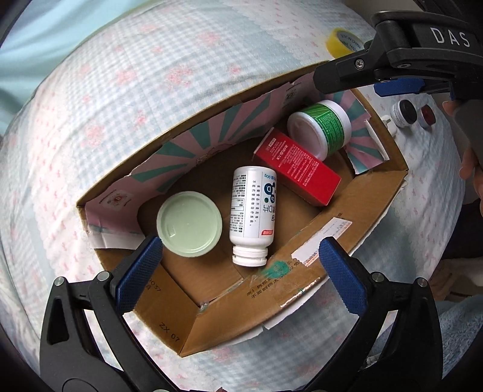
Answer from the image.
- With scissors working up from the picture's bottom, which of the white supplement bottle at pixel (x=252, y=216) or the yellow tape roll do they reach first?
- the white supplement bottle
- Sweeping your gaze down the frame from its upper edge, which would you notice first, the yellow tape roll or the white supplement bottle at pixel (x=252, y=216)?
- the yellow tape roll
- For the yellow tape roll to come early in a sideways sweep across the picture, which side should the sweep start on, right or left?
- right
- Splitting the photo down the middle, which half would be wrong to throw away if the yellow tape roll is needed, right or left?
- right
